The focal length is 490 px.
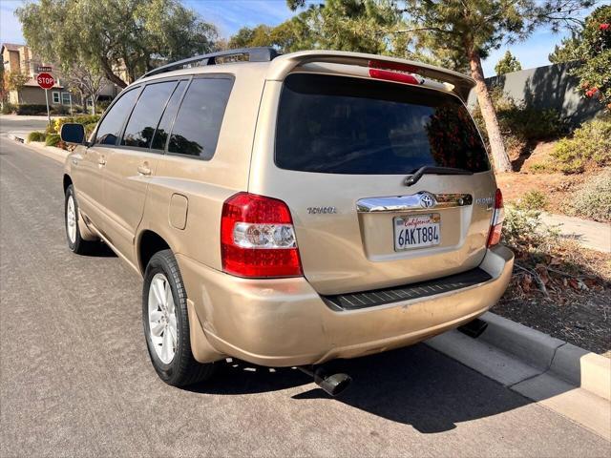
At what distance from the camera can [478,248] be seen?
3020 mm

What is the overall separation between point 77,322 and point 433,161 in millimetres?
2978

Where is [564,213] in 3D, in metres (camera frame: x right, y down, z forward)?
(4.01, -0.24, 7.64)

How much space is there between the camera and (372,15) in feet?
38.0

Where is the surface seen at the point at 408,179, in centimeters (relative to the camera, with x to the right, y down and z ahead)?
(54, -26, 258)

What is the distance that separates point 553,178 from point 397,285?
25.7 ft

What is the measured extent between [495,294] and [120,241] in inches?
108

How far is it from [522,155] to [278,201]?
36.8ft

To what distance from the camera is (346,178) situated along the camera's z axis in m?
2.40

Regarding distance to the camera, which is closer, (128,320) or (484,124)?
(128,320)

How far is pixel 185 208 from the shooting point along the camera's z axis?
2.62m

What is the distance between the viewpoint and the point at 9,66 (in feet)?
233

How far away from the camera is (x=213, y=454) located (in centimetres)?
246

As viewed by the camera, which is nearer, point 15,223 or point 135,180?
point 135,180

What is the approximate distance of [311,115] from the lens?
7.94ft

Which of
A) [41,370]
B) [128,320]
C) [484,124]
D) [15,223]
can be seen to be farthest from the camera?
[484,124]

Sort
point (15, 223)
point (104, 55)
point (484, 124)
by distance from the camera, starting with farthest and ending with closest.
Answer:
point (104, 55), point (484, 124), point (15, 223)

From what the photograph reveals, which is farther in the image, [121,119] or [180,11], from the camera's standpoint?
[180,11]

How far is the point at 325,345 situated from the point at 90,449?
1301 millimetres

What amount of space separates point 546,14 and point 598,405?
8.94 meters

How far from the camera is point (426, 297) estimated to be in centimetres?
260

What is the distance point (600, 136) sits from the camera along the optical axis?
9.27m

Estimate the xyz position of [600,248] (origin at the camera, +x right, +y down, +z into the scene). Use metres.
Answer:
(3.37, 0.22, 5.62)
